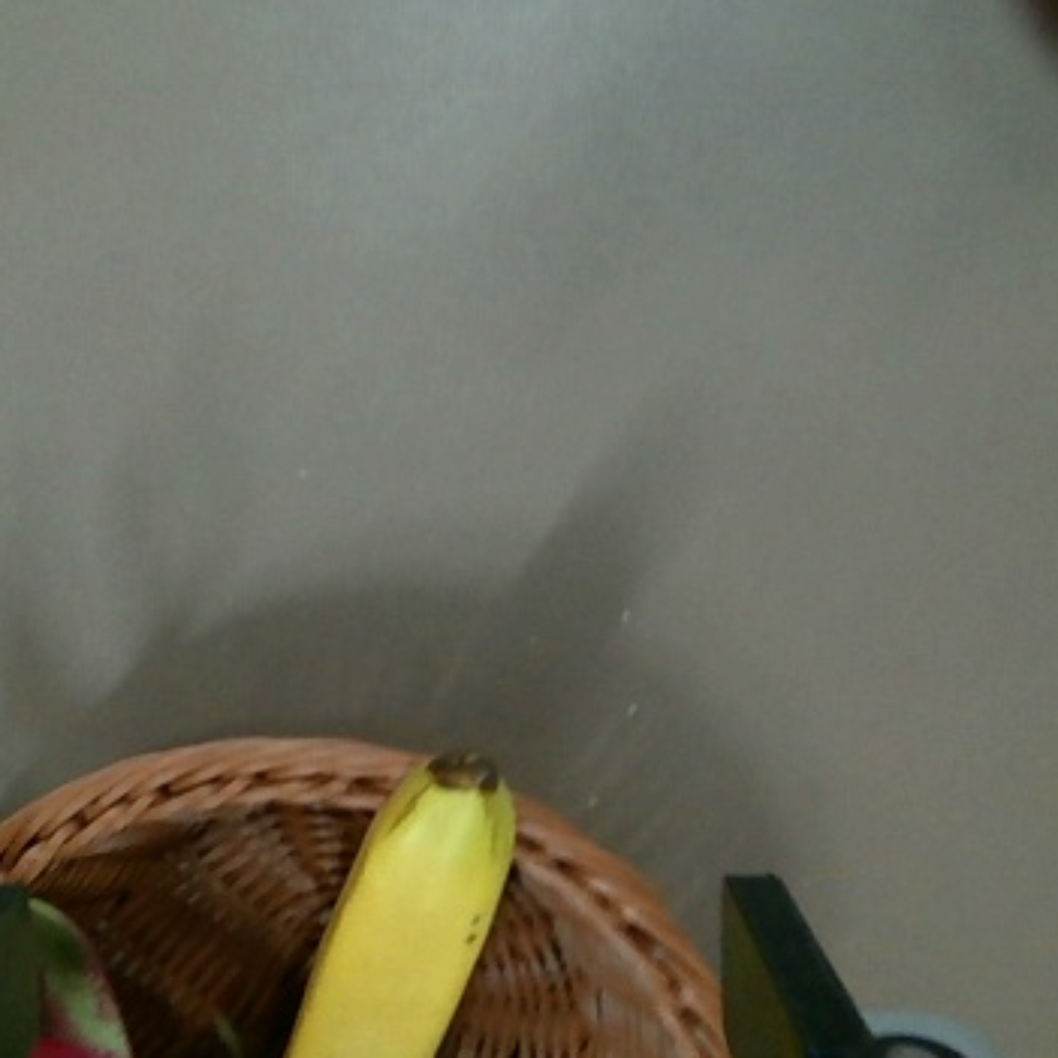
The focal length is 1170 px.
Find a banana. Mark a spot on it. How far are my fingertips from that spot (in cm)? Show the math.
Where the fingertips would meet: pixel (379, 899), depth: about 16.4 cm
Banana: pixel (411, 920), depth: about 25.0 cm
Ahead = object depth - fingertip depth = 25.0 - 16.4 = 8.6 cm
Right of the fingertips: about 0.1 cm
Down from the fingertips: about 3.6 cm
Straight-line distance = sqrt(ahead^2 + right^2 + down^2) = sqrt(8.6^2 + 0.1^2 + 3.6^2) = 9.3 cm
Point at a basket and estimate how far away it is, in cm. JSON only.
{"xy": [197, 860], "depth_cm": 34.0}
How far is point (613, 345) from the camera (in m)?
0.340
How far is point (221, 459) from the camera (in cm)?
34.0
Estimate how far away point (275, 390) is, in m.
0.338
